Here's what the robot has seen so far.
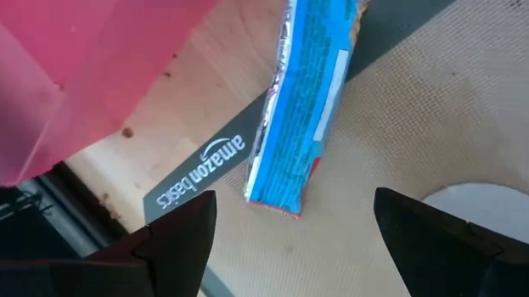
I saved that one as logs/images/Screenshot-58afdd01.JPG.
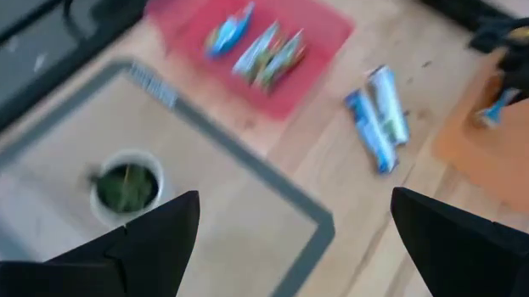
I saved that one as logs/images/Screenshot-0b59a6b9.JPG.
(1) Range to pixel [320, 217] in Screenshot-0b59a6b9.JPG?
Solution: About 378 mm.
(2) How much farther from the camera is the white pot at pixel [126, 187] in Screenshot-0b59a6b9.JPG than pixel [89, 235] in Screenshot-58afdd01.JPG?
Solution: 65 mm.
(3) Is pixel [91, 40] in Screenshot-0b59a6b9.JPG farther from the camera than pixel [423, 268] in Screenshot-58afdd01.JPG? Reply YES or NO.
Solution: YES.
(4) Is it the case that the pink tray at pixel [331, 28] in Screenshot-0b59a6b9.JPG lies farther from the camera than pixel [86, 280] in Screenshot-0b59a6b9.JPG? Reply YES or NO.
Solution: YES.
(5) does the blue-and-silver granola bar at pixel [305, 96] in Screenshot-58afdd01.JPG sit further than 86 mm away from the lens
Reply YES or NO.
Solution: YES.
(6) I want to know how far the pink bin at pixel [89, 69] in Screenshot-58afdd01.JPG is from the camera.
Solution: About 115 mm.
